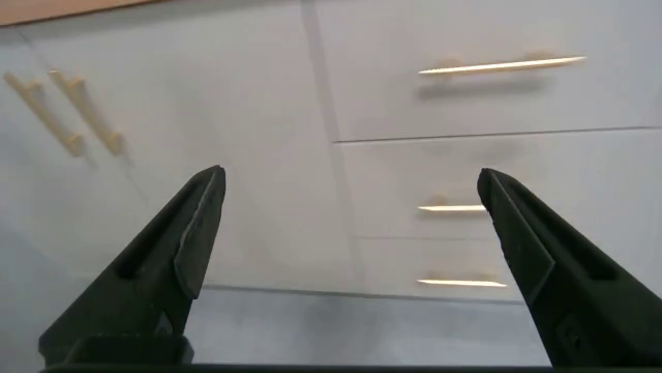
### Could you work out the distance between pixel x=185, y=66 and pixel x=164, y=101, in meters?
0.074 meters

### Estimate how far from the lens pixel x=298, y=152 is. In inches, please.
20.3 inches

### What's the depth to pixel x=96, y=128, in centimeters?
54.5 centimeters

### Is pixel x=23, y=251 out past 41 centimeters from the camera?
Yes

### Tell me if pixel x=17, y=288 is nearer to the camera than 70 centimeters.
No

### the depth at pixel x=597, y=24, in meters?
0.351 meters

